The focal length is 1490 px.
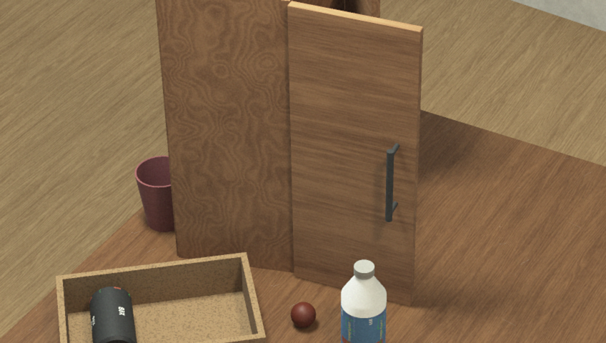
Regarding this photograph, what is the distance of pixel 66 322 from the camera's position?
2255 mm

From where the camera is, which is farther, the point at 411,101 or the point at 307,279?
the point at 307,279

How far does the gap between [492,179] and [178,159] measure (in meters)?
0.60

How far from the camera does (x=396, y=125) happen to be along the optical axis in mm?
2169

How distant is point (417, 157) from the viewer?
2200 mm

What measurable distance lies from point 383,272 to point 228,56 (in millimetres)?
428

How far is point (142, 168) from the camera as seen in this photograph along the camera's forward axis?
8.242ft

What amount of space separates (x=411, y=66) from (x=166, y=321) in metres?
0.58

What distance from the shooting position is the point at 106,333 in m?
2.23

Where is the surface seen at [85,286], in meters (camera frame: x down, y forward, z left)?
(0.181, 2.336, 0.340)

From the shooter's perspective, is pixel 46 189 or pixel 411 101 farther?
pixel 46 189

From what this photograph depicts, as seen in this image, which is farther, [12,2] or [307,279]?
[12,2]

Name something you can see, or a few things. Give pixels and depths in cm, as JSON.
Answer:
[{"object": "cup", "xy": [156, 192], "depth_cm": 246.2}]

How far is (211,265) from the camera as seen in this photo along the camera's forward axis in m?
2.35

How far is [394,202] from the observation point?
7.379 ft

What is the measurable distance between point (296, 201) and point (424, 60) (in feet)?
7.74

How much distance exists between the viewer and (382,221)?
7.497ft

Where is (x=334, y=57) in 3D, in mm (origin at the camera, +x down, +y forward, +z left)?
(-164, 2143, -45)
